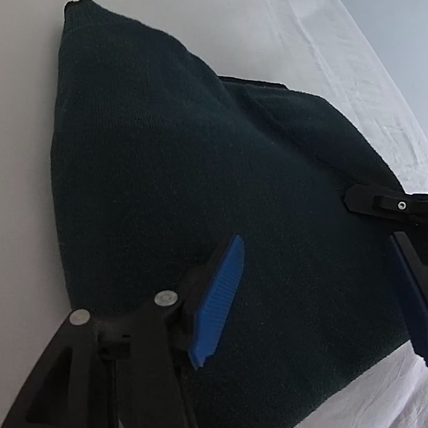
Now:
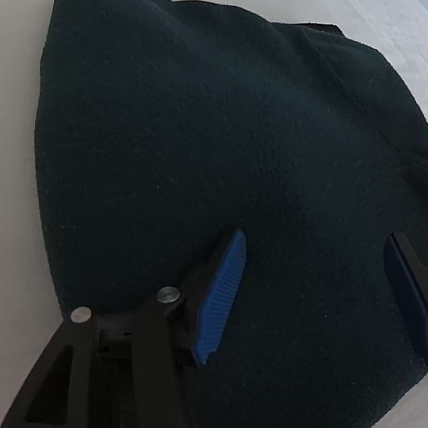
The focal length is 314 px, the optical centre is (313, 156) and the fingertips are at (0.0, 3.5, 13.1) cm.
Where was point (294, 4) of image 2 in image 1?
[274, 66]
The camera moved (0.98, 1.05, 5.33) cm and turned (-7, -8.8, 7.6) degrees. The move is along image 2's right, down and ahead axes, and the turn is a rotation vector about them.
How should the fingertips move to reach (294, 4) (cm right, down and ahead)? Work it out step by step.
In image 1: (274, 66)
Lens distortion: too large to triangulate
Estimated depth ≈ 30.5 cm
Right of the camera ≈ -2.0 cm
Down from the camera ≈ -16.1 cm
Offset = (right, down, depth) - fingertips = (-2.0, -16.1, 30.5) - (0.0, 3.5, 13.1) = (-2.0, -19.6, 17.4) cm
Would the fingertips close on that exact spot? no
